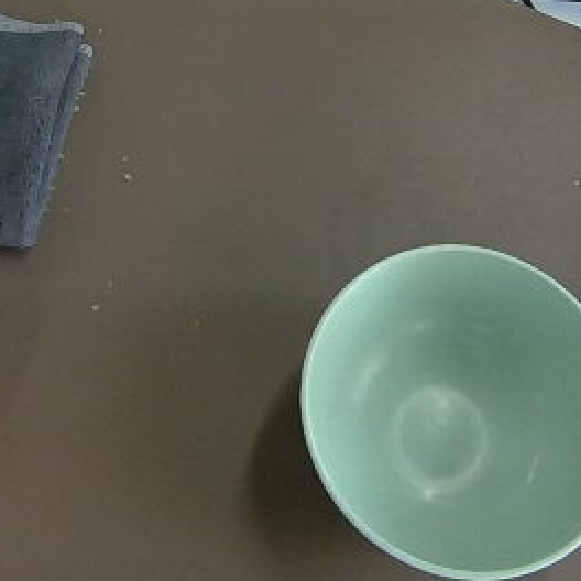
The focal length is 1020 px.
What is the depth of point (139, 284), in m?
0.475
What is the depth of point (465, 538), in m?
0.407
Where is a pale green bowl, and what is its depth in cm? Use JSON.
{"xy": [463, 390], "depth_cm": 45.3}
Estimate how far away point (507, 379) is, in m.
0.449
